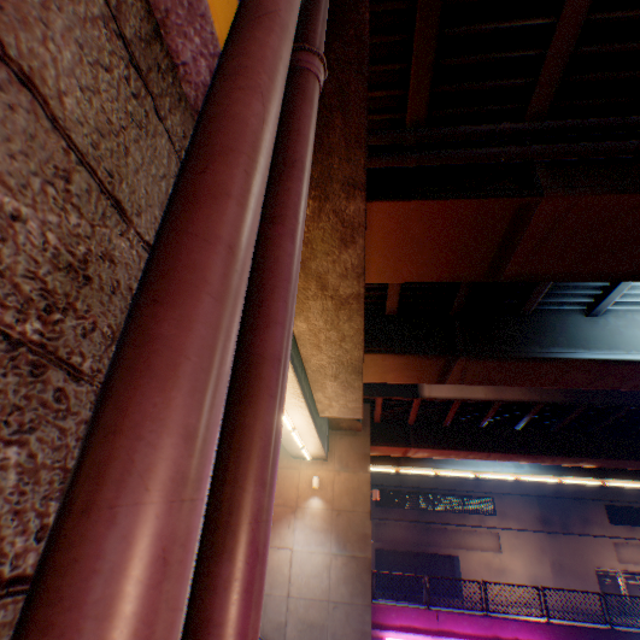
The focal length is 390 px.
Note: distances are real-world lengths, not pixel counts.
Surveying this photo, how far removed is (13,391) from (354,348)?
25.7ft

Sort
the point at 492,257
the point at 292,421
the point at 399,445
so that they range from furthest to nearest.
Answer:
1. the point at 399,445
2. the point at 292,421
3. the point at 492,257

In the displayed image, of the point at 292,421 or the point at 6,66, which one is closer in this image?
the point at 6,66

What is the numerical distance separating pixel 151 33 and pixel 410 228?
18.4 feet

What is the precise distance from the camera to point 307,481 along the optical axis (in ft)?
53.2

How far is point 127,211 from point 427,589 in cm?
2174

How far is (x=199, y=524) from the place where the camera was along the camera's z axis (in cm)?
57

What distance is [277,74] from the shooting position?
109 cm

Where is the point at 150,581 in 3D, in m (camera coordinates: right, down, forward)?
(-0.21, 0.33, 0.48)

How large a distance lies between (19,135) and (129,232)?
34cm

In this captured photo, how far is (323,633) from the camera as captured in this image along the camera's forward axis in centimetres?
1366

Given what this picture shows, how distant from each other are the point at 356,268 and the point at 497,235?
2419 millimetres

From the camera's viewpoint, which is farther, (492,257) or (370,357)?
(370,357)

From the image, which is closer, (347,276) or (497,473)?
(347,276)

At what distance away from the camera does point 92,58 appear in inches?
33.5

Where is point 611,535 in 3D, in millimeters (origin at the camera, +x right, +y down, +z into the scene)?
(25924, 19216, 35243)

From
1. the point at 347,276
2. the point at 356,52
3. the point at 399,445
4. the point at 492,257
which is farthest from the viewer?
the point at 399,445

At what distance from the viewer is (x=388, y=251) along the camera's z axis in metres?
6.82

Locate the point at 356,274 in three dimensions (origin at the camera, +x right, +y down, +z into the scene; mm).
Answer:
(556, -720, 6062)

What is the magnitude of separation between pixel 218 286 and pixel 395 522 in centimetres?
4188

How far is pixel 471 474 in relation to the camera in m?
25.2

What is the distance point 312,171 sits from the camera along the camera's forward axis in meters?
4.56

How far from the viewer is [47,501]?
2.43 ft
